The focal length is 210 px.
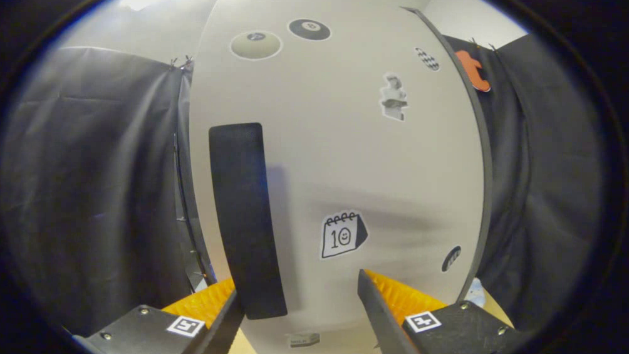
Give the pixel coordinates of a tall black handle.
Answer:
(246,218)

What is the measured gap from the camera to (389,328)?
6.9 cm

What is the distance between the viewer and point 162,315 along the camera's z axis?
2.16 inches

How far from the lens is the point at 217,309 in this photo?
78mm

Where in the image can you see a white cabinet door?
(339, 168)

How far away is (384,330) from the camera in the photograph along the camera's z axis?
0.073 meters

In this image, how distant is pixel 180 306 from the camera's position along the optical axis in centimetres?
7.3
